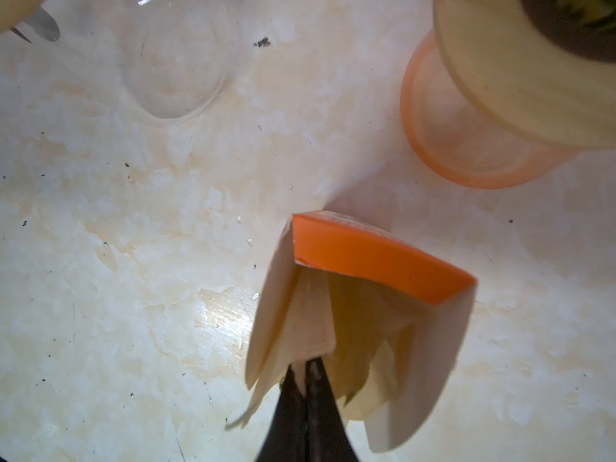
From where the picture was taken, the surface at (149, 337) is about 22.3 centimetres away.
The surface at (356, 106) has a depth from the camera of 18.0 centimetres.
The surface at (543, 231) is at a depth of 16.5 centimetres.
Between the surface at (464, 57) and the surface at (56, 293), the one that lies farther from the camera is the surface at (56, 293).
